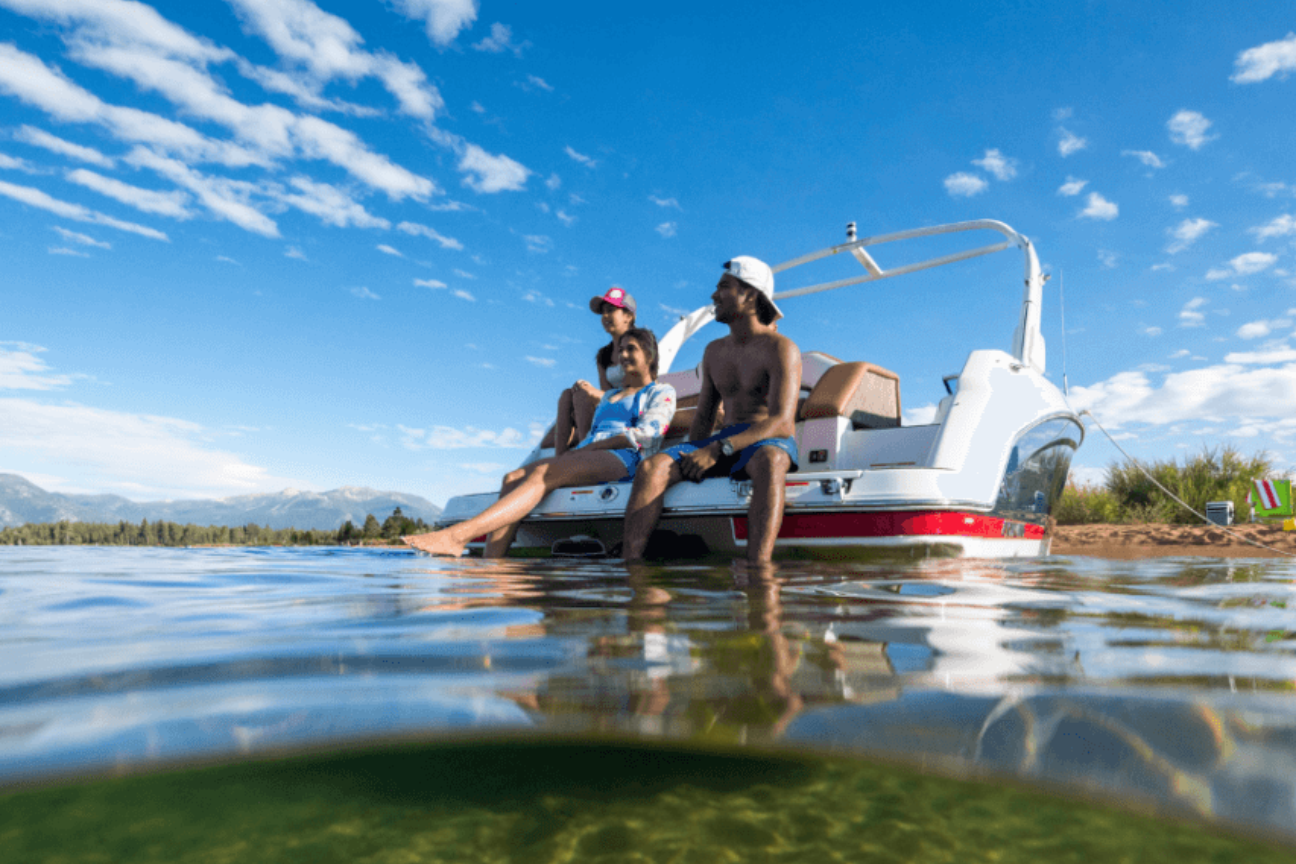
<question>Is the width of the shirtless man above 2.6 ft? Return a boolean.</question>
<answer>false</answer>
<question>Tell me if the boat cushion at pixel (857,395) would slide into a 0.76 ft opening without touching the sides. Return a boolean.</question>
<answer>false</answer>
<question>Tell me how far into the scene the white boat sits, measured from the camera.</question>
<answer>15.6 ft</answer>
